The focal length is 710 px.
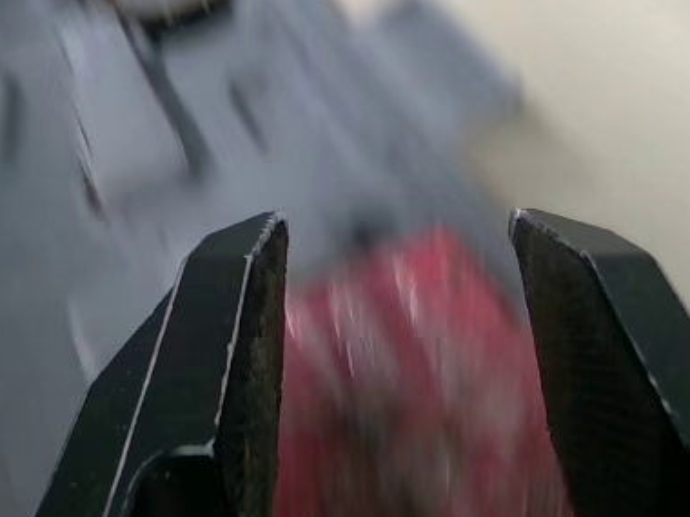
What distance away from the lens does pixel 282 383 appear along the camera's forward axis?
10.7 centimetres

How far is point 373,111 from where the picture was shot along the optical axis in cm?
14.5

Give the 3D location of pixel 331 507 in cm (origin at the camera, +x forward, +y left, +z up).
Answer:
(10.2, 0.2, -3.4)

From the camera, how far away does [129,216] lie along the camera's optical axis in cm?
13.9

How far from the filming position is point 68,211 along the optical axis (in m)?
0.141

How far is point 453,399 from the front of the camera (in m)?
0.110

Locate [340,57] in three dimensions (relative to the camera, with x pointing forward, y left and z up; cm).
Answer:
(15.4, 0.1, 4.5)

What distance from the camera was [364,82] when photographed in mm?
149

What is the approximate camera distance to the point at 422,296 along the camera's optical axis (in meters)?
0.120

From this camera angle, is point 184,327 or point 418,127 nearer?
point 184,327

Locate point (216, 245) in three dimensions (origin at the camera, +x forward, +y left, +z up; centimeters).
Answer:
(9.9, 1.8, 0.2)

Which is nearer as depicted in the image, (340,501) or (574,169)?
(340,501)

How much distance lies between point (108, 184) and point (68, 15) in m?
0.059

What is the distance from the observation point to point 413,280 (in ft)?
0.399

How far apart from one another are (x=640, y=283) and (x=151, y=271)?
8.8 centimetres

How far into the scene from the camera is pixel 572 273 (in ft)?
0.283

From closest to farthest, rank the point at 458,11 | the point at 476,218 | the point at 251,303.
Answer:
1. the point at 251,303
2. the point at 476,218
3. the point at 458,11

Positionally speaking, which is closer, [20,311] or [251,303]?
[251,303]

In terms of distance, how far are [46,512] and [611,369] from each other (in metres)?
0.053

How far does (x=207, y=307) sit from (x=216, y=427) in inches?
0.73

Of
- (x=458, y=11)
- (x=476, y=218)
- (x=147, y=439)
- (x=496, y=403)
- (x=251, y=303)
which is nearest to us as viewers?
(x=147, y=439)

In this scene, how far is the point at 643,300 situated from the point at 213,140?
10.2cm
